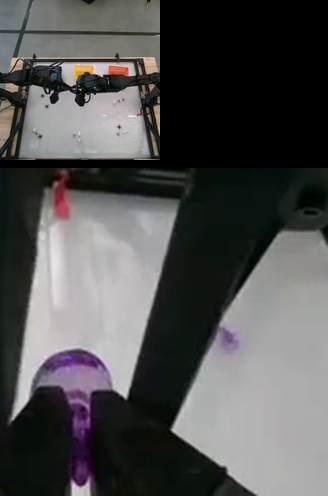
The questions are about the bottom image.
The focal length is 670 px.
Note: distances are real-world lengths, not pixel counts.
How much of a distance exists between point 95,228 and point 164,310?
0.53m

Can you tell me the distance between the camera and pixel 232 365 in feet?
1.83

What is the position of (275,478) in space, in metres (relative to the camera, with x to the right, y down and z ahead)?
(0.074, 0.101, 0.493)

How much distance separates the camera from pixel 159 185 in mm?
690

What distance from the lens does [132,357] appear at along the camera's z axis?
532 millimetres

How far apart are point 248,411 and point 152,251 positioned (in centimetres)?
18.4

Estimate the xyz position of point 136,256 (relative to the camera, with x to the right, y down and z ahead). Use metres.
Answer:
(-0.028, -0.069, 0.617)

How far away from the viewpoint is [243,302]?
0.61m

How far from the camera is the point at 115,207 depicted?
66.2cm

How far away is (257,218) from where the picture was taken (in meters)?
0.11

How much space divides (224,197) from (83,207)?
0.55m

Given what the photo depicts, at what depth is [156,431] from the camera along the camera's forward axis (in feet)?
0.30

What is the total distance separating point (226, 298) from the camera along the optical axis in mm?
112

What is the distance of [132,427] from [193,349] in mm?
25

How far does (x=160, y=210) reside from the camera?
26.71 inches

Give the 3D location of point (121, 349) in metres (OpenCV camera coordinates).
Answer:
(-0.035, 0.014, 0.536)
